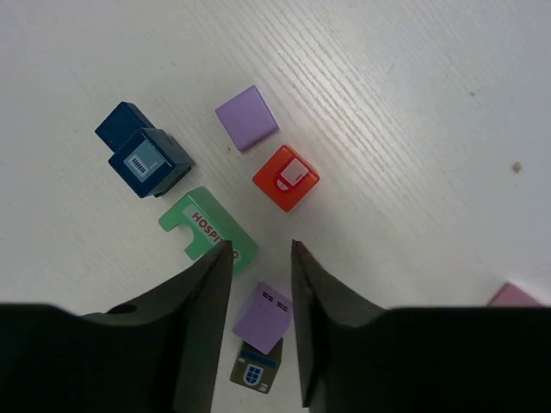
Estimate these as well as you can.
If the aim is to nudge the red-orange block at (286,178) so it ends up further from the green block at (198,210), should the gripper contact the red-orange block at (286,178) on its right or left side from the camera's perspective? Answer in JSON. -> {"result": "left"}
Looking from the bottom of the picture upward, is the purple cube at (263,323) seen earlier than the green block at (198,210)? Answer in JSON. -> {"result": "yes"}
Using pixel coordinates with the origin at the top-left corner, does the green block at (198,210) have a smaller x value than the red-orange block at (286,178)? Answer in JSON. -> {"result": "yes"}
